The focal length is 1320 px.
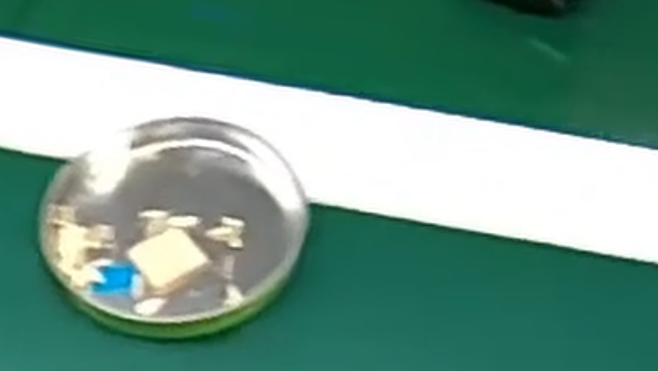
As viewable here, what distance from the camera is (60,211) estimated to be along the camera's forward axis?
360 mm

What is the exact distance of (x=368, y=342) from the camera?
0.343 meters

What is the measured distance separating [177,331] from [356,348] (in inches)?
1.80

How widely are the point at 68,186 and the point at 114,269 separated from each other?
0.089 ft

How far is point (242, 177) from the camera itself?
14.66 inches

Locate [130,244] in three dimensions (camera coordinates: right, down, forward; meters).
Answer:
(-0.052, 0.015, 0.357)

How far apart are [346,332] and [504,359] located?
0.136 feet

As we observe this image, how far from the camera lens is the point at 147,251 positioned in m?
0.355

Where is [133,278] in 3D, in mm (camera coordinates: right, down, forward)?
(-50, 24, 350)

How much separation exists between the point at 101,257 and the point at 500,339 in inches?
4.19

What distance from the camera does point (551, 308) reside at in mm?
351

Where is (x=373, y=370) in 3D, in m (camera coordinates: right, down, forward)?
(0.011, 0.047, 0.339)

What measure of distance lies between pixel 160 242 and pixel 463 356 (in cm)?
8.6

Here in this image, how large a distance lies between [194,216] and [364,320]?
0.054 metres

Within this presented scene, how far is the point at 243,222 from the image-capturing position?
361mm

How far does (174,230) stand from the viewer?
1.180 feet

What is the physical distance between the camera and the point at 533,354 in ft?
1.120

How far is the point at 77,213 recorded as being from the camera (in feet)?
1.183
